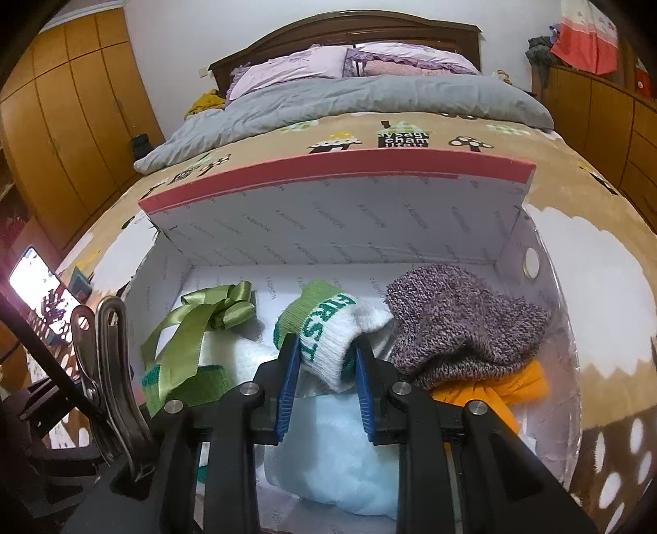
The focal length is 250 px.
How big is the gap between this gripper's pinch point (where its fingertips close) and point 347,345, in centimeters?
2.5

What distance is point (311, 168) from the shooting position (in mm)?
124

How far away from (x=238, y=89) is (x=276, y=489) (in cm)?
163.8

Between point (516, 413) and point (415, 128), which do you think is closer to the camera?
point (516, 413)

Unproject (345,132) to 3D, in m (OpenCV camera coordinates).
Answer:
(0.037, -0.325, 0.505)

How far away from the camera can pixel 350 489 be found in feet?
0.265

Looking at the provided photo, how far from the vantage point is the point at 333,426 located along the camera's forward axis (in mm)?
99

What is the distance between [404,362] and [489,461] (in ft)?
0.180

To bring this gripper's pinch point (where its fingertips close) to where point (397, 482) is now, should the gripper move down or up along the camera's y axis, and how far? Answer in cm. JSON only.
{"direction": "down", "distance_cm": 4.9}

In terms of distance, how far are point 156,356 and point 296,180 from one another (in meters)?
0.176

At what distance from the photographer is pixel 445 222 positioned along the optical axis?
13.6 cm

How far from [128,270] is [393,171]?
1.187 feet

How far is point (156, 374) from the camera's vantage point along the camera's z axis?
96 millimetres

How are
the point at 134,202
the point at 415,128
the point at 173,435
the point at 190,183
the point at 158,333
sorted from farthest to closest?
the point at 134,202, the point at 415,128, the point at 158,333, the point at 190,183, the point at 173,435

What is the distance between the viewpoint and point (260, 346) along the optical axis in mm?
143

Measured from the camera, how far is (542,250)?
95mm

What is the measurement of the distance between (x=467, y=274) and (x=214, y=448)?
4.97 inches

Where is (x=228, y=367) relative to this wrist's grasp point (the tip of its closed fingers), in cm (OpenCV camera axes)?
(-6.0, 1.7, 0.4)

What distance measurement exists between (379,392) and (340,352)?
0.033 meters

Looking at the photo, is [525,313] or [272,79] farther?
[272,79]

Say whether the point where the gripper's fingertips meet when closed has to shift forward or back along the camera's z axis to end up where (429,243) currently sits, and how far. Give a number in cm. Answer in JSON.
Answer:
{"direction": "forward", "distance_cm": 2.6}

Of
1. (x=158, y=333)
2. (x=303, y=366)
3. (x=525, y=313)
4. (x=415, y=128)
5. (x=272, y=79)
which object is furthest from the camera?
(x=272, y=79)

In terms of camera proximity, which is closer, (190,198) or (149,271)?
(190,198)

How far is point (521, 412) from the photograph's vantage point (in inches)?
3.47

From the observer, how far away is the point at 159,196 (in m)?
0.154

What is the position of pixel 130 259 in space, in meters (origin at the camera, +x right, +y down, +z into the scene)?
(-0.314, -0.027, 0.310)

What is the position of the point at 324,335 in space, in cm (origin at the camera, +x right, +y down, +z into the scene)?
(-0.2, 2.7, 11.1)
